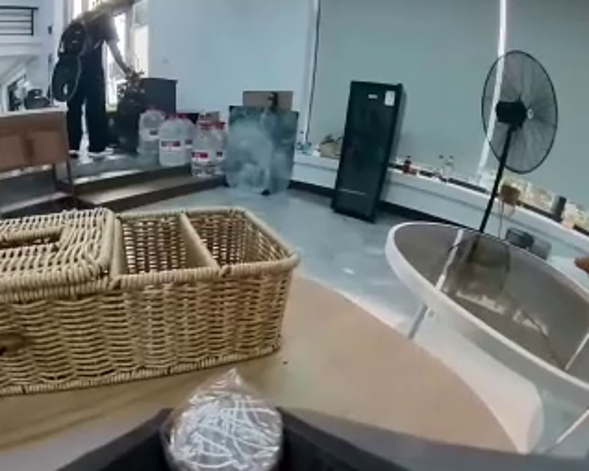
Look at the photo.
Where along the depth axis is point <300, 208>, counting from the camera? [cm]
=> 265 centimetres
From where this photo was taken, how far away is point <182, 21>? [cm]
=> 341 centimetres
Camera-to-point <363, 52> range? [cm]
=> 284 centimetres
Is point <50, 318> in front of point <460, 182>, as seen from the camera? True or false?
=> true
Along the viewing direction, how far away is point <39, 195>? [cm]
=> 175 centimetres
